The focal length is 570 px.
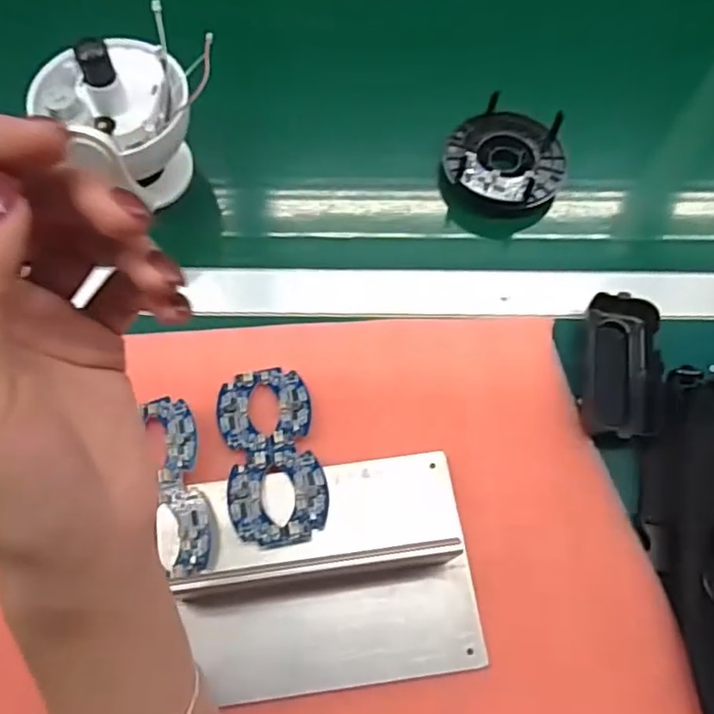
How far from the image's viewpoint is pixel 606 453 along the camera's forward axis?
0.427m

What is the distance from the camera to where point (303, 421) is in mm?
399

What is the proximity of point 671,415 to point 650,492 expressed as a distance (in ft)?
0.183

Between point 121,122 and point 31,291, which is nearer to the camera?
point 31,291

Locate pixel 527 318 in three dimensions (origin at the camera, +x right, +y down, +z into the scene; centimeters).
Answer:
(13.1, -2.7, 45.8)

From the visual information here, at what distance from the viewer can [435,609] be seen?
351mm

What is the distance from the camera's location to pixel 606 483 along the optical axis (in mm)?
398

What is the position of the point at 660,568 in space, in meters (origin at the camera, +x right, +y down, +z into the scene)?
(0.198, 0.140, 0.371)

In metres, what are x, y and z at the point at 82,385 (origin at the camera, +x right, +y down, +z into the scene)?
(-0.090, 0.010, 0.184)

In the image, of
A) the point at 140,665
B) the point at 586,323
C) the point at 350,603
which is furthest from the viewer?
the point at 586,323

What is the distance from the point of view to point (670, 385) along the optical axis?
41.9 centimetres

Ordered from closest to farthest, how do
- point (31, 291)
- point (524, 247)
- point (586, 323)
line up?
point (31, 291)
point (586, 323)
point (524, 247)

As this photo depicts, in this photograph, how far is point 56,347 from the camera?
0.590ft

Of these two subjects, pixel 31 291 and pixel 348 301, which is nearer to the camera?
pixel 31 291

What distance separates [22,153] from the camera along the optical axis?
0.452 feet

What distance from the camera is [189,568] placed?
0.348 metres

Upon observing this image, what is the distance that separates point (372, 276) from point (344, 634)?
273mm

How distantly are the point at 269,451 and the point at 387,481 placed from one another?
0.273ft

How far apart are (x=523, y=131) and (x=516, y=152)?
0.034 metres

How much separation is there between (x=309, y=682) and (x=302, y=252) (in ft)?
1.096

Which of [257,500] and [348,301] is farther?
[348,301]

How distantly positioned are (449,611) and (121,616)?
22.9 cm

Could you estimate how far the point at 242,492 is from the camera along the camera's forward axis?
1.212 ft
